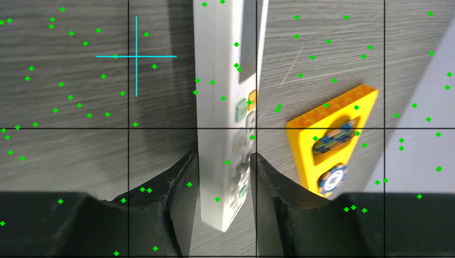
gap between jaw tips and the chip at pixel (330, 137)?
about 10.3 cm
